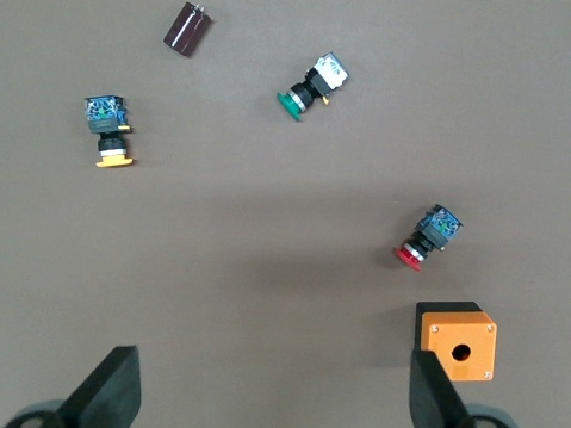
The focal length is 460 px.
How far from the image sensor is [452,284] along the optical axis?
1.876 ft

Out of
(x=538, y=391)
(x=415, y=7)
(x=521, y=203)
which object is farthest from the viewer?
(x=538, y=391)

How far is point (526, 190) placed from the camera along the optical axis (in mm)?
542

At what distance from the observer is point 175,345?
0.605 metres

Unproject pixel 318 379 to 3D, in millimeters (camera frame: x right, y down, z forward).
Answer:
(44, 215, 608)

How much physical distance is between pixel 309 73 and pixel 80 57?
0.264 metres

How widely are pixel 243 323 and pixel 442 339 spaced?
9.55 inches

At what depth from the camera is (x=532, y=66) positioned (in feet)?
1.671

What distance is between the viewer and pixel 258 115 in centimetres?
53.6

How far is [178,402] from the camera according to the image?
623 millimetres

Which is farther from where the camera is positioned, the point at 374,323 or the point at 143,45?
the point at 374,323

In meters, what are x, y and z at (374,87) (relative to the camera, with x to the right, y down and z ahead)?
(0.104, -0.147, 0.523)

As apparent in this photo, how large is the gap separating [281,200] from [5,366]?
1.379 ft

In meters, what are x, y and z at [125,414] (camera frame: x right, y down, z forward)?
(-0.048, 0.060, 0.143)

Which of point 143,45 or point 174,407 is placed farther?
point 174,407

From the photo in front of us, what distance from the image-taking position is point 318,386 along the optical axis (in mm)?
610

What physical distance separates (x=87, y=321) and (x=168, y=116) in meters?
0.281

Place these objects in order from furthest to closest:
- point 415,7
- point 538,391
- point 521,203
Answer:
1. point 538,391
2. point 521,203
3. point 415,7

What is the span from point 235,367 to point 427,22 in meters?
0.484

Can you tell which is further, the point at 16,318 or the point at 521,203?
the point at 16,318

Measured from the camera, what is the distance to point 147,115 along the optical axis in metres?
0.542

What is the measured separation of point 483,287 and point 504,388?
14.5cm

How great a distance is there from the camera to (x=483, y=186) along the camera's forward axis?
543mm
